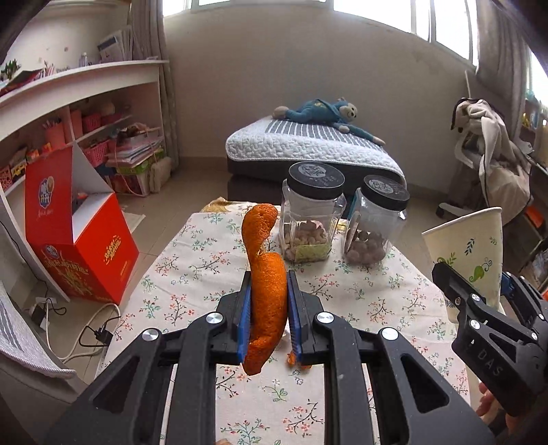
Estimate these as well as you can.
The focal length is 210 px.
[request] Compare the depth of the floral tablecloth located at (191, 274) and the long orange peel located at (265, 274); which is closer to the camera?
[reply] The long orange peel
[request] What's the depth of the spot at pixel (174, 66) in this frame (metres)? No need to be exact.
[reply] 0.88 m
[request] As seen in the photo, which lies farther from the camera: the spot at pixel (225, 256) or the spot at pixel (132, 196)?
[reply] The spot at pixel (132, 196)
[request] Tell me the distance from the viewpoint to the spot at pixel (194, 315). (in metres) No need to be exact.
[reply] 0.30 m
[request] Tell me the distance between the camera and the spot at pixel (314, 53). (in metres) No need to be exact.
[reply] 0.80 m
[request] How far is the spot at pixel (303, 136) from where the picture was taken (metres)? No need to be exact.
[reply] 0.63 m
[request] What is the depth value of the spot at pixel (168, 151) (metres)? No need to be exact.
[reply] 1.12 m
